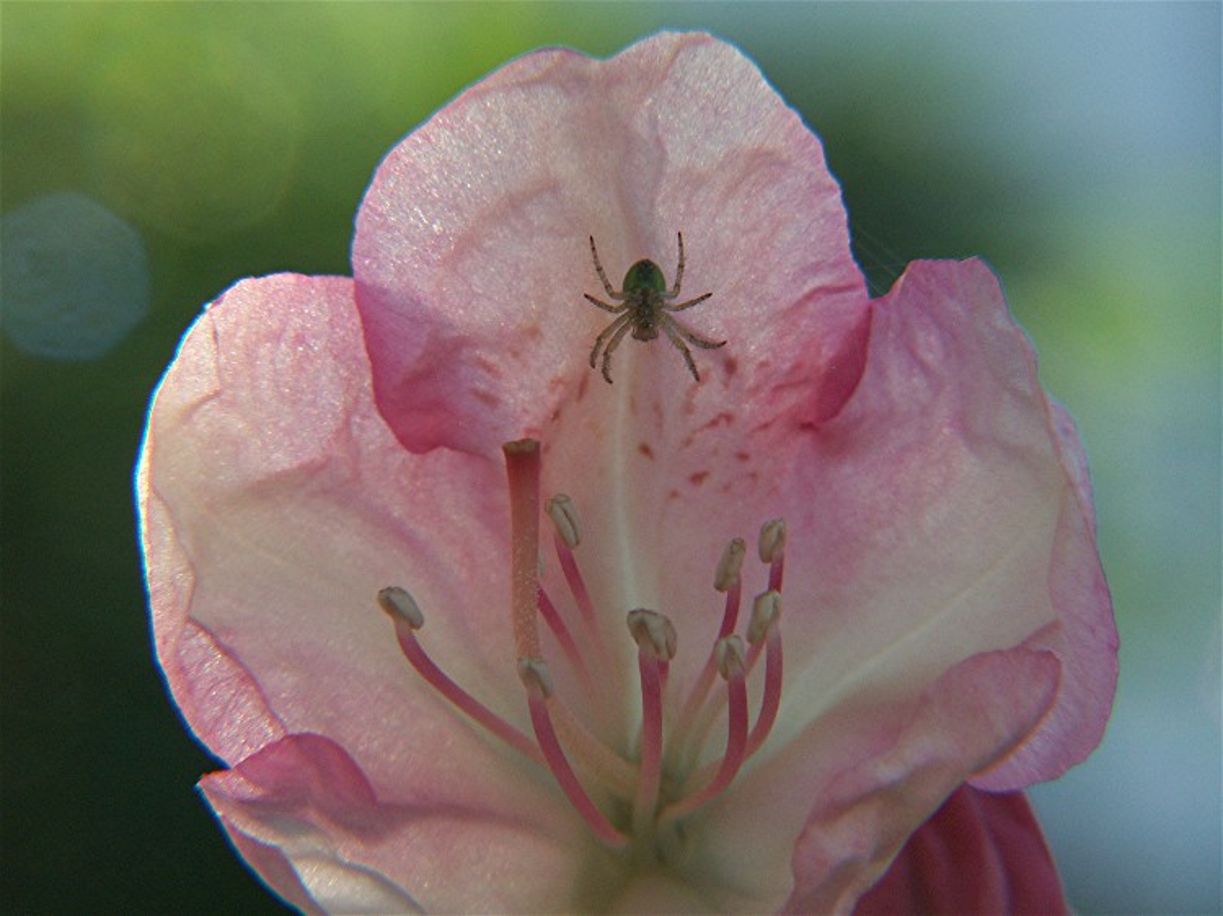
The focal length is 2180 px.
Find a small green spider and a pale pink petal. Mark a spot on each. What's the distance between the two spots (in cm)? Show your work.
Small green spider: pixel (646, 312), depth ≈ 13.2 cm
Pale pink petal: pixel (320, 561), depth ≈ 13.3 cm
Gap in the image plane ≈ 2.5 cm
Depth gap = 13.3 - 13.2 = 0.1 cm
Total distance = √(gap in the image plane² + depth gap²) = √(2.5² + 0.1²) = 2.5 cm
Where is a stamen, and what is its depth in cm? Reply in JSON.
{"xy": [651, 708], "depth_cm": 12.7}
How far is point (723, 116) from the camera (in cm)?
13.2
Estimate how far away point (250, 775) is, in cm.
12.3
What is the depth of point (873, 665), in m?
0.131
